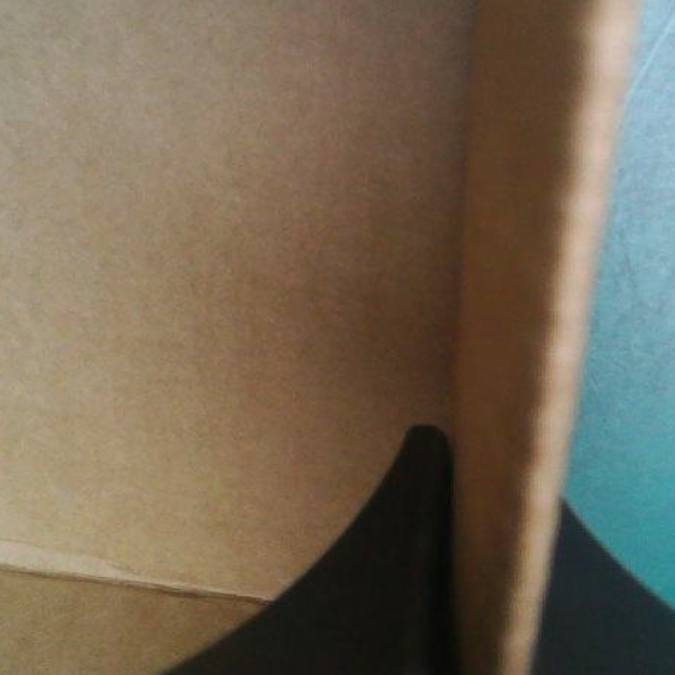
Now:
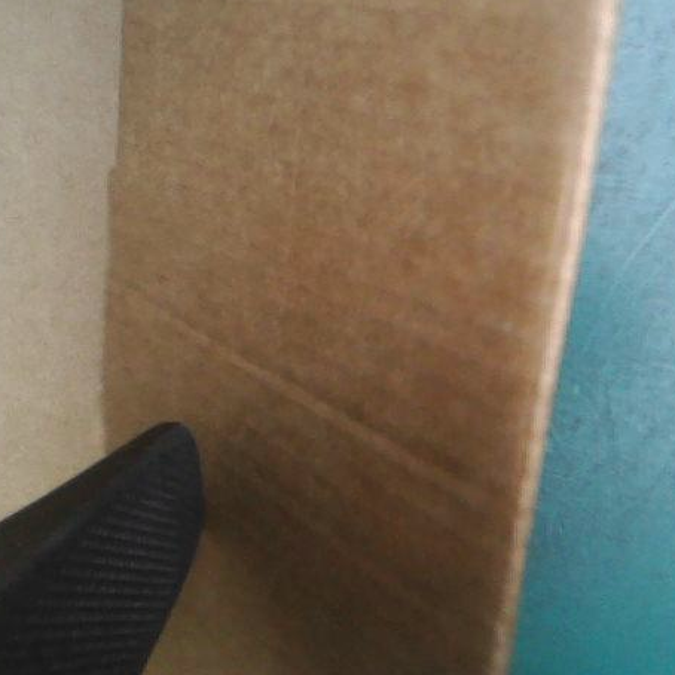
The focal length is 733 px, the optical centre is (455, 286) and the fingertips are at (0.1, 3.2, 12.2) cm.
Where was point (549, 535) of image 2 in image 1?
[585, 394]
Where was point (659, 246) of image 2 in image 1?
[657, 77]
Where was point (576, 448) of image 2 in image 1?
[598, 302]
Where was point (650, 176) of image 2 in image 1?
[640, 0]
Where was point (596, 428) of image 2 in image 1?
[617, 279]
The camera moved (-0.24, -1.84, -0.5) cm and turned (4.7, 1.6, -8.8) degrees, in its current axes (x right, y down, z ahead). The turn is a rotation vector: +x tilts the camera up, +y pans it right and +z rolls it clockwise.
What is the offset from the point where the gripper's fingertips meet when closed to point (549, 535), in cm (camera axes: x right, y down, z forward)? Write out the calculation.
Match in image 1: (585, 394)
Lens distortion: small
Corrected for the turn = (585, 394) rotated by (-4.7, -1.6, 8.8) degrees = (543, 473)
Parallax in y = 473 - 535 = -62 px
Pixels from centre = 473 - 286 = 187 px
Depth = (focal length · move down - pixels from centre · move ahead) / parallax = (733 · (-1.84) - 187 · (-0.5)) / (-62) = (-1348.72 - (-93.5)) / (-62) = -1255.22 / (-62) = 20.2 cm
Right of the camera = (x - centre x) · depth / focal length = (549 - 455) · 20.2 / 733 = 2.6 cm
Down from the camera = (y - centre y) · depth / focal length = (535 - 286) · 20.2 / 733 = 6.9 cm
From the fingertips = (right, down, depth) - fingertips = (2.6, 6.9, 20.2) - (0.1, 3.2, 12.2) = (2.5, 3.7, 8.0) cm
Would the fingertips close on that exact spot? no
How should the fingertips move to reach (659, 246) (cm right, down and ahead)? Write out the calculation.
Match in image 1: (657, 77)
Lens distortion: small
Corrected for the turn = (657, 77) rotated by (-4.7, -1.6, 8.8) degrees = (656, 172)
Parallax in y = 172 - 246 = -74 px
Pixels from centre = 172 - 286 = -114 px
Depth = (focal length · move down - pixels from centre · move ahead) / parallax = (733 · (-1.84) - (-114) · (-0.5)) / (-74) = (-1348.72 - 57) / (-74) = -1405.72 / (-74) = 19.0 cm
Right of the camera = (x - centre x) · depth / focal length = (659 - 455) · 19.0 / 733 = 5.3 cm
Down from the camera = (y - centre y) · depth / focal length = (246 - 286) · 19.0 / 733 = -1.0 cm
From the fingertips = (right, down, depth) - fingertips = (5.3, -1.0, 19.0) - (0.1, 3.2, 12.2) = (5.2, -4.2, 6.8) cm
Would the fingertips close on that exact spot? no
